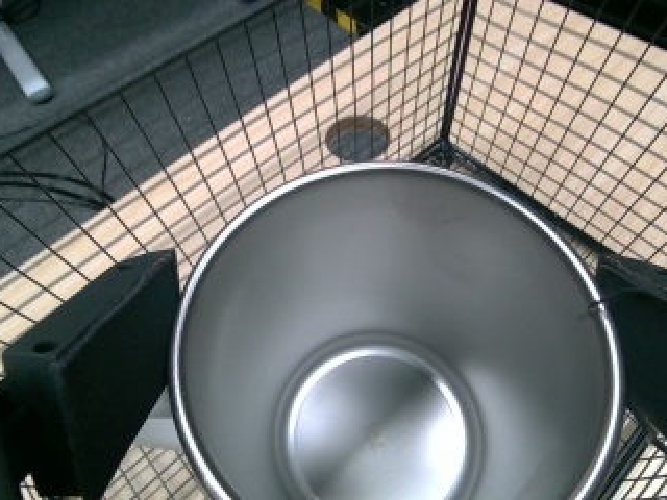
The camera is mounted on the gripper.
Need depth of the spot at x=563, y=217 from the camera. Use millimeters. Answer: 290 millimeters
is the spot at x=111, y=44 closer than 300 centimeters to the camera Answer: yes
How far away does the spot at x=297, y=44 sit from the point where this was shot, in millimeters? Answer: 1445 millimeters
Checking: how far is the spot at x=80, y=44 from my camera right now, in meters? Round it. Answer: 1.52 meters
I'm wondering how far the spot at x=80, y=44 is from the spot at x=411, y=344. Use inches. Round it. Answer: 70 inches
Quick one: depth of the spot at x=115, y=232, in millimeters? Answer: 314 millimeters
